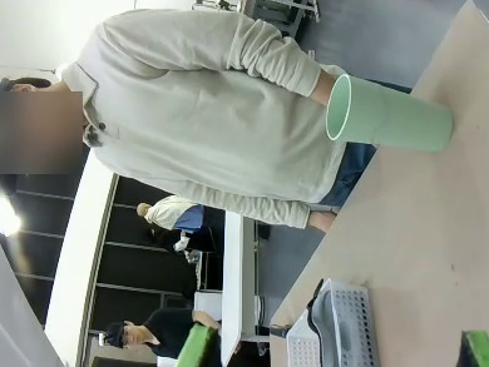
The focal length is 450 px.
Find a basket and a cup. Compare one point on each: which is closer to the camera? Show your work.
Basket: pixel (351, 355), depth ≈ 69.7 cm
Cup: pixel (394, 120), depth ≈ 56.2 cm
Comparison: 56.2 < 69.7
Closer to the camera: cup
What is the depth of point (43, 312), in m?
5.27
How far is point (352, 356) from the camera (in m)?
0.69
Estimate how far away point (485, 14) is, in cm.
54.9
